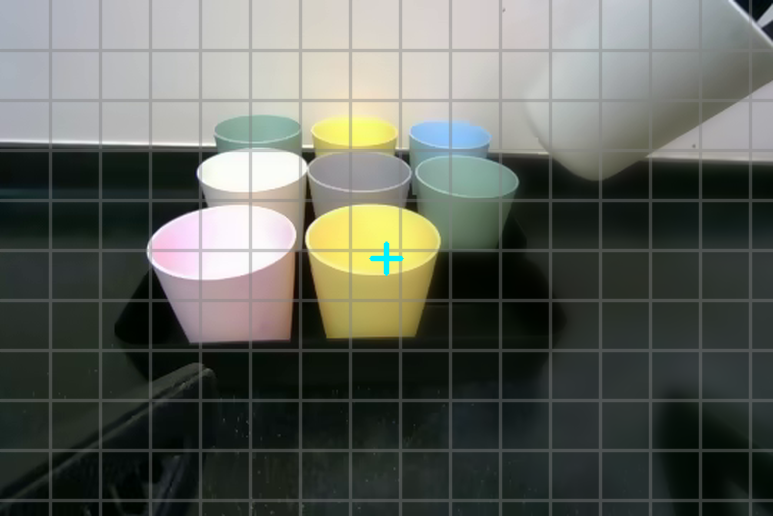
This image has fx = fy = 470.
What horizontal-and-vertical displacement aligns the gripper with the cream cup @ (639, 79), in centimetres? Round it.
right by 8 cm and up by 6 cm

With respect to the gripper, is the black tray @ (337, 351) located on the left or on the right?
left

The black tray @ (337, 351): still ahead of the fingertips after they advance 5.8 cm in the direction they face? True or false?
true

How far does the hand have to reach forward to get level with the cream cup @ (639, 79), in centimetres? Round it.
around 12 cm

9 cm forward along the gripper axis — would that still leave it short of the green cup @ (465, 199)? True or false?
true

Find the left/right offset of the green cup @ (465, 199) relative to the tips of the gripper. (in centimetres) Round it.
right by 2 cm

